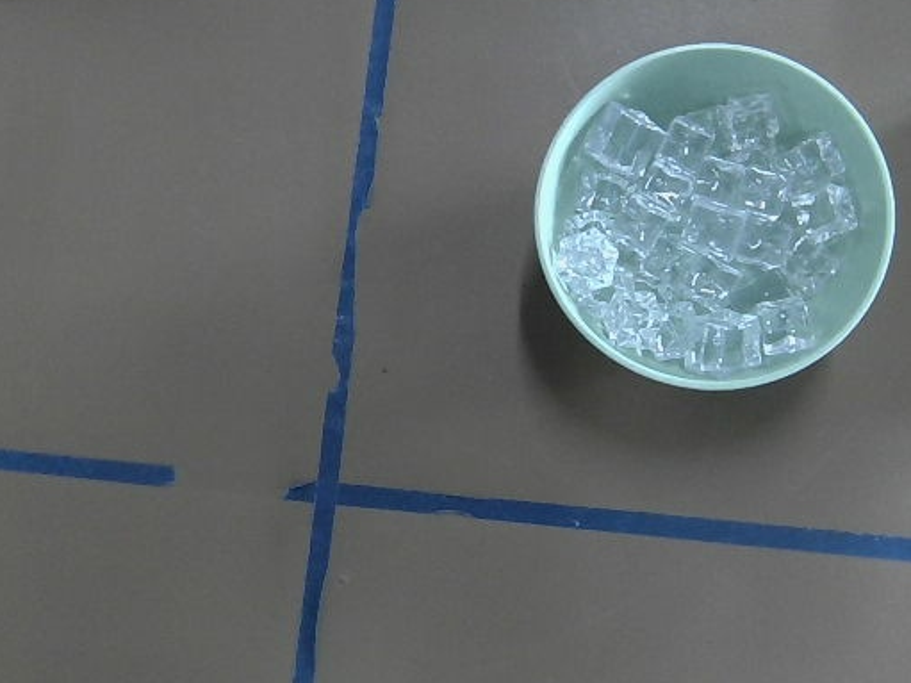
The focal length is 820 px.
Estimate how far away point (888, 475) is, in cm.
35.5
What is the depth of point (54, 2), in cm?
41.3
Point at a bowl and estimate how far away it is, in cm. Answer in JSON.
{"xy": [674, 81], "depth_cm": 33.9}
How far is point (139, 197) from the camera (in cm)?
39.7
